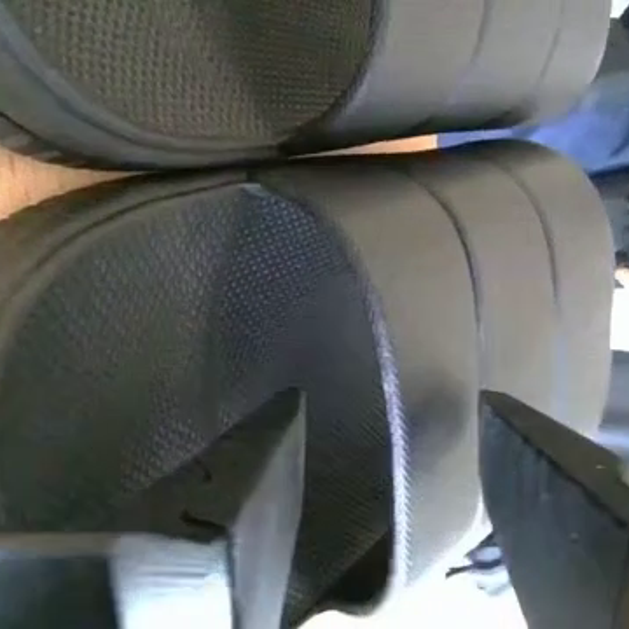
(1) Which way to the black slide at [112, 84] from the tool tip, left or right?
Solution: I'm going with left.
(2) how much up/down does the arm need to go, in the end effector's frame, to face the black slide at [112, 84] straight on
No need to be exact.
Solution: You need 6 cm up.
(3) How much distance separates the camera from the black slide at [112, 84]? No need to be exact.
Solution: 8 cm, roughly.
